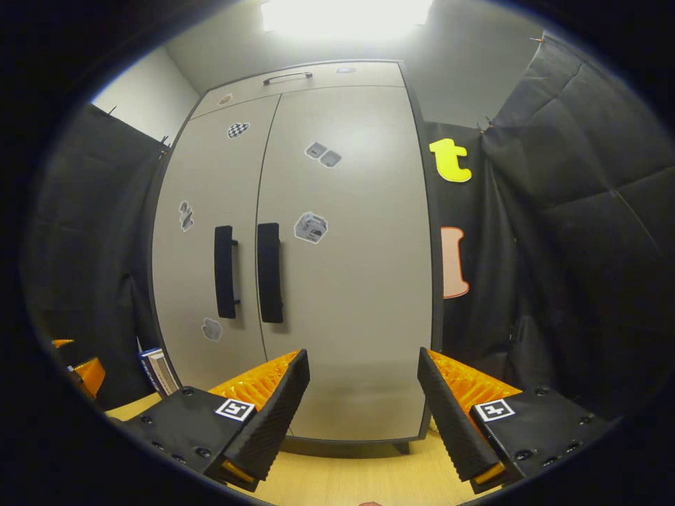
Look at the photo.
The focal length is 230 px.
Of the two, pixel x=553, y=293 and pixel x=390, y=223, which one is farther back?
Pixel x=553, y=293
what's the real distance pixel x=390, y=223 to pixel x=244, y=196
~23.2 centimetres
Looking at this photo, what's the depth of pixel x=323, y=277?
~30.2 centimetres
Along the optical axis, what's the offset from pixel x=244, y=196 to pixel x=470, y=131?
~56.9 centimetres
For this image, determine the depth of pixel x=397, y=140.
~30.5 centimetres
